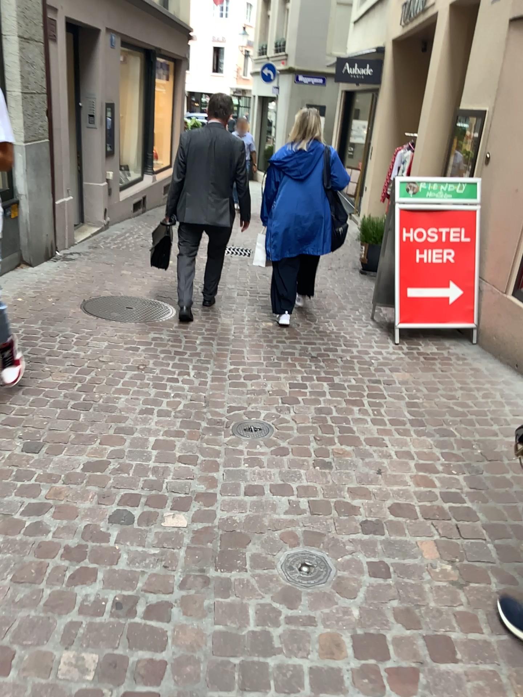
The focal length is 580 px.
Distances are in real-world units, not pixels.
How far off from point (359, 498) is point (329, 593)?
557 mm

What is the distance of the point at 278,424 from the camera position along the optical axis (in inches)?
116

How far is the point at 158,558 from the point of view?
1959 millimetres

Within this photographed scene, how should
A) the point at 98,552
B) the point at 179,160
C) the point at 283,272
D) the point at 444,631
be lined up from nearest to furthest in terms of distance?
1. the point at 444,631
2. the point at 98,552
3. the point at 179,160
4. the point at 283,272

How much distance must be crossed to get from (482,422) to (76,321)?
2.78 meters

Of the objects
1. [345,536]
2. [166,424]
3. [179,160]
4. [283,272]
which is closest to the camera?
[345,536]

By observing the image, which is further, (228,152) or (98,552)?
(228,152)

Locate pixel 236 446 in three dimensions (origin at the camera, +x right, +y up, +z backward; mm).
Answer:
(-110, -496, -2717)

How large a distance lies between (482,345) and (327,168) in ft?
5.70

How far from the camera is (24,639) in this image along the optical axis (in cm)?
159

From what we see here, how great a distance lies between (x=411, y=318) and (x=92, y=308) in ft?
8.01

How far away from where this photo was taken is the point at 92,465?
96.2 inches

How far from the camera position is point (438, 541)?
6.95ft

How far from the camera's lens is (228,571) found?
6.33 ft

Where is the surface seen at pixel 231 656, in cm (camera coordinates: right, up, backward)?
(-8, -87, -161)

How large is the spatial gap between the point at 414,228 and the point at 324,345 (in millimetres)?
1082

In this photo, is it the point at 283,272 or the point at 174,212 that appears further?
the point at 283,272

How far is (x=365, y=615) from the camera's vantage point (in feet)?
5.83

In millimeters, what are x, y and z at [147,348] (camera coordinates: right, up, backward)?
(-746, -50, -3812)

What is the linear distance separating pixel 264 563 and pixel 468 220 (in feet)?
10.5

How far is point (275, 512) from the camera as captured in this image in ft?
7.40

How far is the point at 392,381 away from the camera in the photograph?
3.53m

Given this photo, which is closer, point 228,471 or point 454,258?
point 228,471
